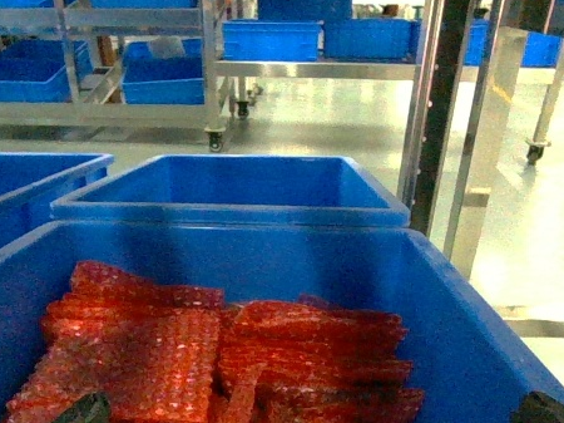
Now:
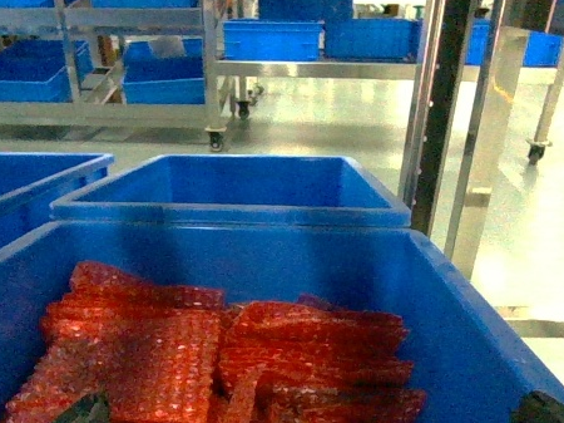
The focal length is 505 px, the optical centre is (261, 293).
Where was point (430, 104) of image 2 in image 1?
[429, 104]
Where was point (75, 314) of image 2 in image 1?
[75, 313]
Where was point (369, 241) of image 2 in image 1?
[368, 241]
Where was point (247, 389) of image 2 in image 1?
[247, 388]
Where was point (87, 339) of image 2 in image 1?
[87, 338]
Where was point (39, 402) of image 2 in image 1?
[40, 401]
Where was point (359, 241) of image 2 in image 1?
[358, 241]
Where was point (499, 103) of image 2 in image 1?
[498, 103]
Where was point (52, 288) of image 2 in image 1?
[52, 287]
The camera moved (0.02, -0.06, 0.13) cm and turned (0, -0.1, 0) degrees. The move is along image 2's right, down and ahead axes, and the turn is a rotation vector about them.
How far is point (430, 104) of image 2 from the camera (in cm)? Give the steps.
Same point in image 1: (429, 104)
Lens distortion: small
Without the rotation = (429, 104) rotated by (0, 0.1, 0) degrees = (430, 104)
Shift in x = 430 - 430 = 0 px, too small to triangulate
Depth by eye: about 67.1 cm
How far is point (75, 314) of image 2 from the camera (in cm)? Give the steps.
Same point in image 1: (75, 313)
Lens distortion: small
Without the rotation = (75, 313) rotated by (0, 0.1, 0) degrees = (76, 313)
Shift in x = 76 - 75 = 1 px, too small to triangulate
Depth by eye: about 41.8 cm
